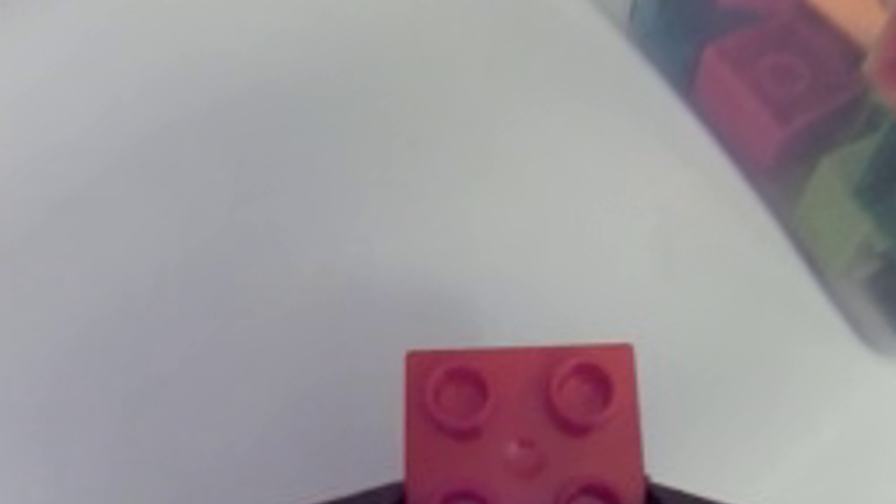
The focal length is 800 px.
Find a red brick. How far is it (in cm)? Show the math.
Location: (530, 463)
Endpoints: (405, 465), (643, 460)
Apparent size = sqrt((643 - 405)**2 + (465 - 460)**2) = 238 px
Real size ~ 3.0 cm
Depth = focal length * real size / apparent size = 800 * 3.0 / 238 = 10.1 cm
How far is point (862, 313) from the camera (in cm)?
18.2
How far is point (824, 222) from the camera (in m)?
0.180
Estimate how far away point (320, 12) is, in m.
0.223
